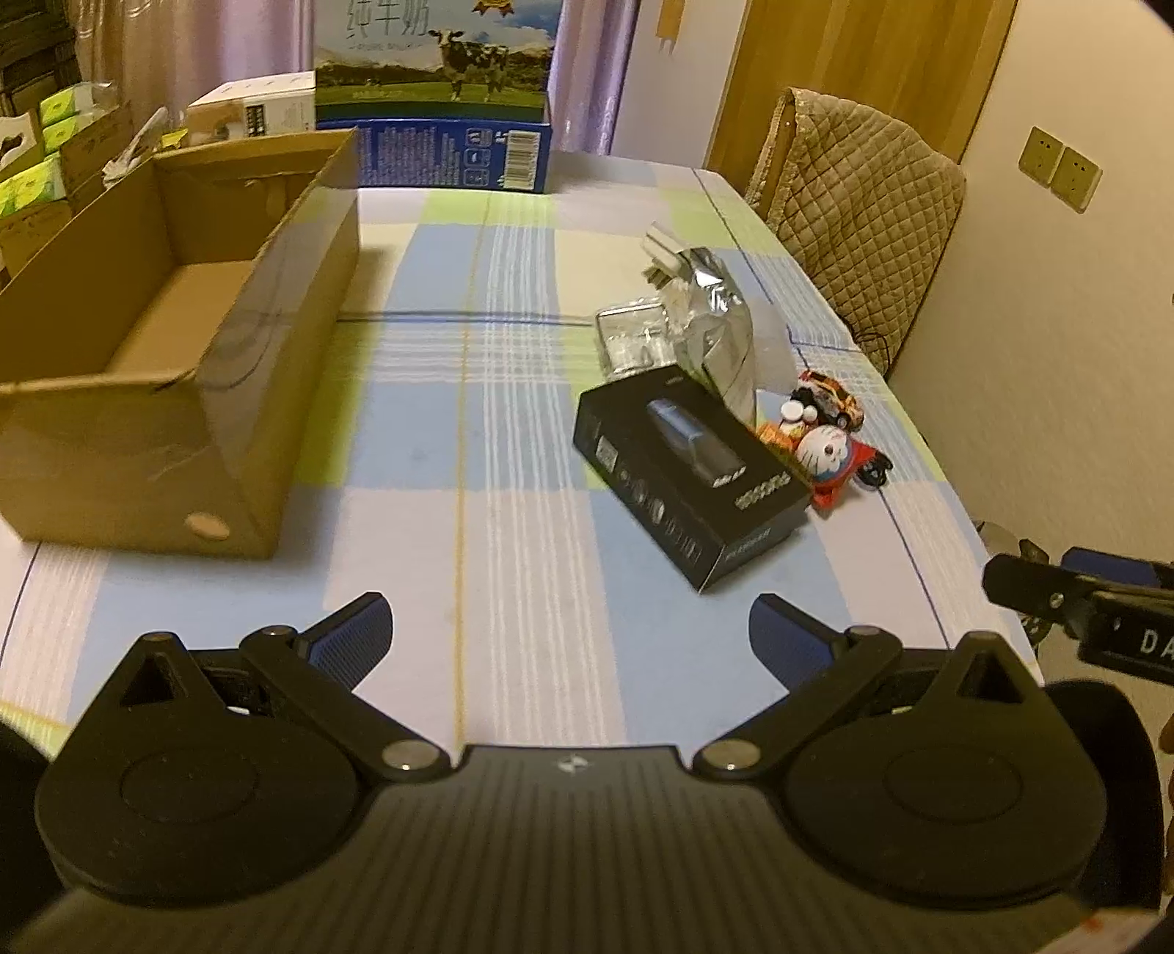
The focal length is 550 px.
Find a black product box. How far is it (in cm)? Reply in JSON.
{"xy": [703, 485], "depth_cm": 28.4}
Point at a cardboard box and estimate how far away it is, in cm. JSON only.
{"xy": [156, 392], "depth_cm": 16.7}
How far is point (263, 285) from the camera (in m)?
0.232
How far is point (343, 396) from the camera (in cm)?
35.4
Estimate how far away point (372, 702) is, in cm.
22.7
